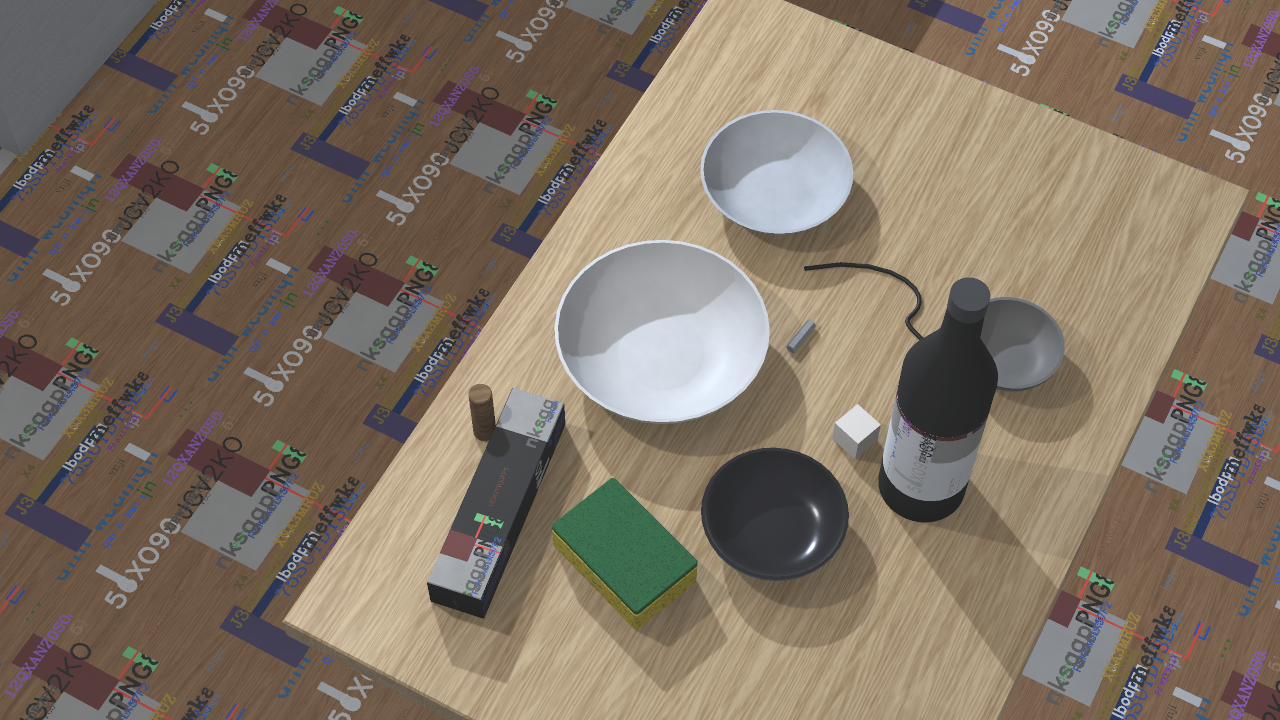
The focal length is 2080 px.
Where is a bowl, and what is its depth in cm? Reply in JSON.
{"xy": [774, 514], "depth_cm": 178.3}
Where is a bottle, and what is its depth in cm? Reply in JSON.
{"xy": [940, 411], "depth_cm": 162.5}
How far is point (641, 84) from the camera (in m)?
3.070
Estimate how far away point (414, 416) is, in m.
2.775
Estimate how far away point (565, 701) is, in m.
1.698
